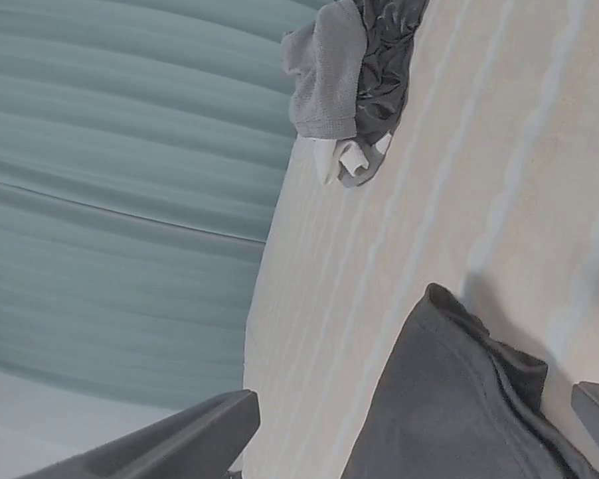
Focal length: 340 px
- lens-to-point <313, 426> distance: 0.47 m
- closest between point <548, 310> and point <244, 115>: point <548, 310>
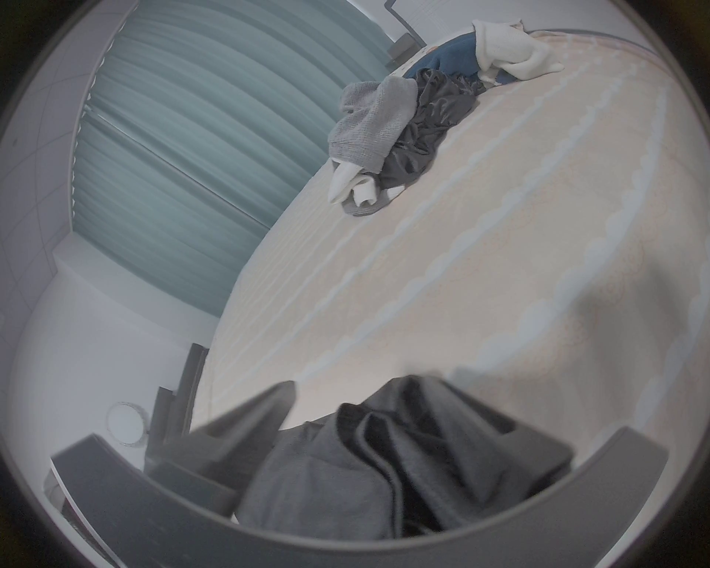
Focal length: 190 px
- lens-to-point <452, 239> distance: 0.15 m
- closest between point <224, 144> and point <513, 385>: point <513, 385>
